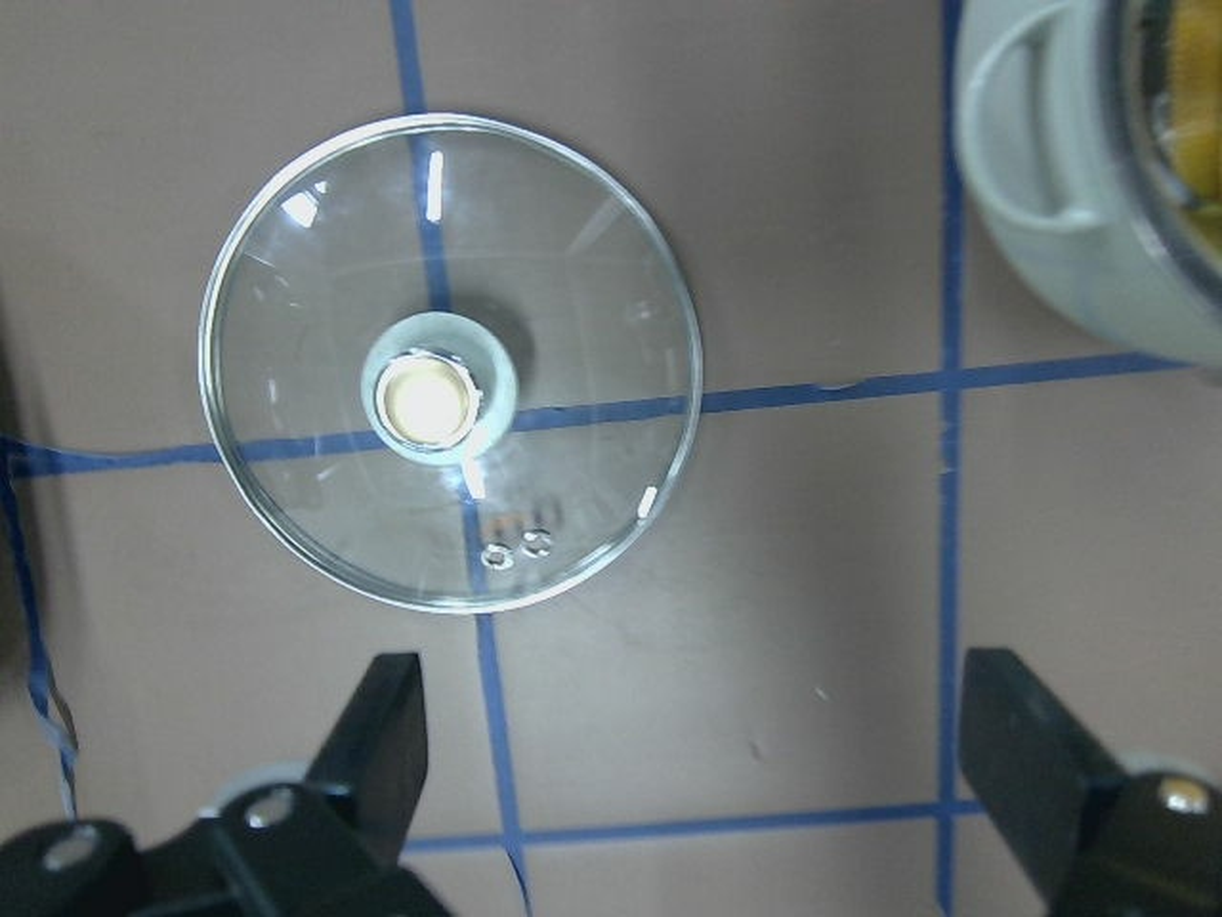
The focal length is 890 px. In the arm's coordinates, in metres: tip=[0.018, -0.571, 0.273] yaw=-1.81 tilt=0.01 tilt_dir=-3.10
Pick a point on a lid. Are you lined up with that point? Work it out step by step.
Lid: pixel (451, 339)
Going straight down, the gripper lands at: (661, 410)
Gap right in the image ≈ -0.092 m
Gap up in the image ≈ 0.039 m
Image right, in the arm's axes = (cos(yaw), sin(yaw)) = (cos(-1.81), sin(-1.81)) = (-0.237, -0.972)
Image up, in the arm's axes = (-sin(yaw), cos(yaw)) = (0.972, -0.237)
Move = gap right * image right + gap up * image up = -0.092 * (-0.237, -0.972) + 0.039 * (0.972, -0.237) = (0.060, 0.080) m
Goal = tip + move = (0.018, -0.571) + (0.060, 0.080) = (0.078, -0.491) m
Length of the move = sqrt(0.060^2 + 0.080^2) = 0.100 m
Lined up (within 0.02 m)? 0.100 >= 0.02, so no
